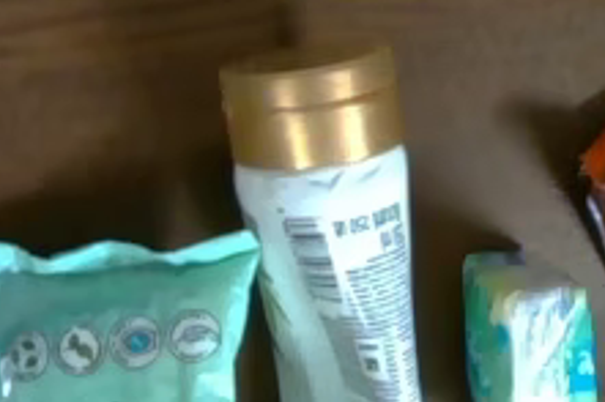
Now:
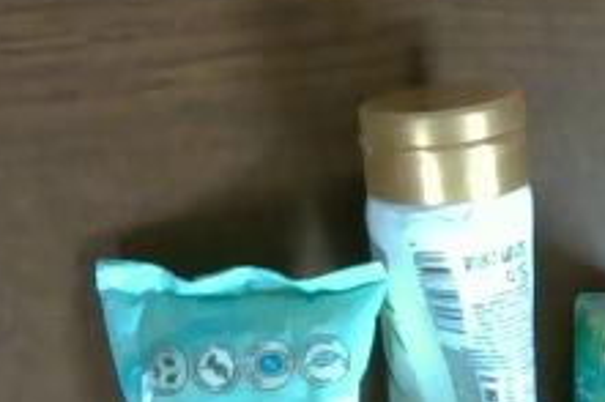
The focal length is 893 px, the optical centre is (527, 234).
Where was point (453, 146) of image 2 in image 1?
[318, 107]
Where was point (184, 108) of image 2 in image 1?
[31, 77]
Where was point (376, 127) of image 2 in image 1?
[237, 89]
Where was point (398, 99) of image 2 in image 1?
[259, 60]
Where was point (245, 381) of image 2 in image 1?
[110, 361]
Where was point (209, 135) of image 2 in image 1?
[61, 105]
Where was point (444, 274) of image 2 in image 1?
[317, 241]
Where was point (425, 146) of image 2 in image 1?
[290, 107]
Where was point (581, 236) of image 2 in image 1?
[465, 195]
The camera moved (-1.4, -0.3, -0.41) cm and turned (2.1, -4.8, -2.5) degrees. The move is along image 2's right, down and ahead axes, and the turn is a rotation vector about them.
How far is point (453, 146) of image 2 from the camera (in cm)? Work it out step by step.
Same point in image 1: (318, 107)
Lens distortion: small
With the camera's turn undone = (318, 107) rotated by (-2.1, 4.8, 2.5) degrees = (401, 135)
Parallax in x = 401 − 453 = -52 px
Pixels from centre = 401 − 527 = -126 px
Depth = (focal length × move right − pixels from centre × move ahead) / parallax = (893 × (-1.4) − (-126) × (-0.41)) / (-52) = (-1250.2 − 51.66) / (-52) = -1301.86 / (-52) = 25.0 cm
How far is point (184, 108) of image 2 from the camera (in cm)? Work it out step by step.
Same point in image 1: (31, 77)
Lens distortion: small
With the camera's turn undone = (31, 77) rotated by (-2.1, 4.8, 2.5) degrees = (133, 97)
Parallax in x = 133 − 184 = -51 px
Pixels from centre = 133 − 527 = -394 px
Depth = (focal length × move right − pixels from centre × move ahead) / parallax = (893 × (-1.4) − (-394) × (-0.41)) / (-51) = (-1250.2 − 161.54) / (-51) = -1411.74 / (-51) = 27.7 cm
